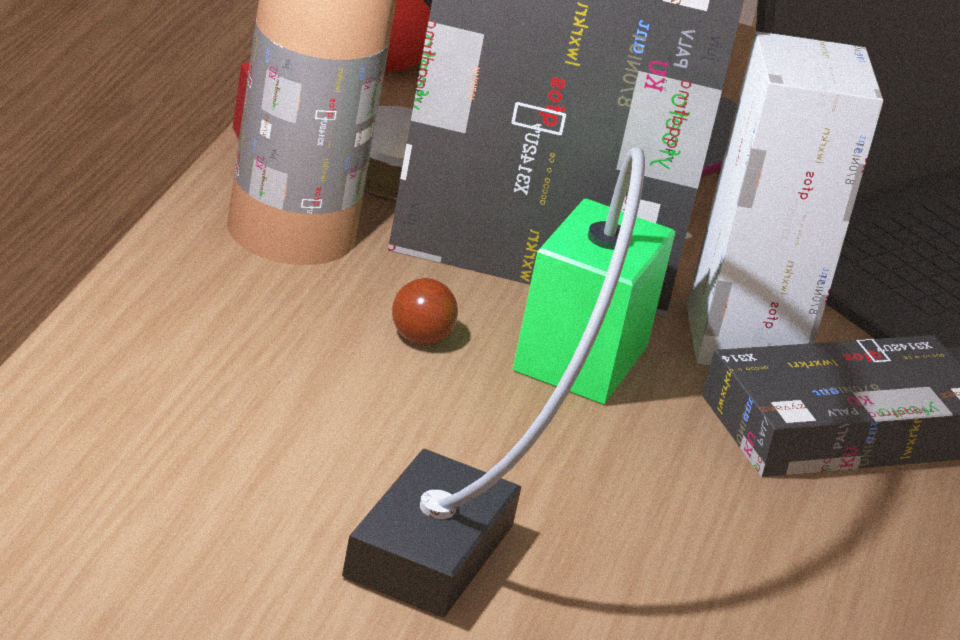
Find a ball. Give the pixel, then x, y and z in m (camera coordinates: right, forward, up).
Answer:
[424,311], at (-0.035, 1.702, 0.005)

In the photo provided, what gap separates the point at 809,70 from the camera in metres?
1.68

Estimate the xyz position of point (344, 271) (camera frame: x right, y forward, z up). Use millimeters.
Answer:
(-91, 1789, 32)

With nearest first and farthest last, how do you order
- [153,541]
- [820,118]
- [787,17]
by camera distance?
1. [153,541]
2. [820,118]
3. [787,17]

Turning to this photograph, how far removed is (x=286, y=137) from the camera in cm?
173.7

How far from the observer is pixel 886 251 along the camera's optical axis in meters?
1.92

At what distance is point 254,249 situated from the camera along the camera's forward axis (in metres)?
1.79

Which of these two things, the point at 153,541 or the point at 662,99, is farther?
the point at 662,99

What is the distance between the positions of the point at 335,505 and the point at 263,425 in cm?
8.6

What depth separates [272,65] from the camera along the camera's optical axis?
67.69 inches

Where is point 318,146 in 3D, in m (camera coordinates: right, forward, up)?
(-0.105, 1.739, 0.113)

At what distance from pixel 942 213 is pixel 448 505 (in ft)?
2.02

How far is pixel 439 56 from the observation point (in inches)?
68.57

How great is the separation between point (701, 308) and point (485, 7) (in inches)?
9.73

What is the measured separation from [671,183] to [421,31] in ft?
1.11

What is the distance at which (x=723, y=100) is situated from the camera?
2.09m

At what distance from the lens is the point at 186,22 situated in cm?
382.7
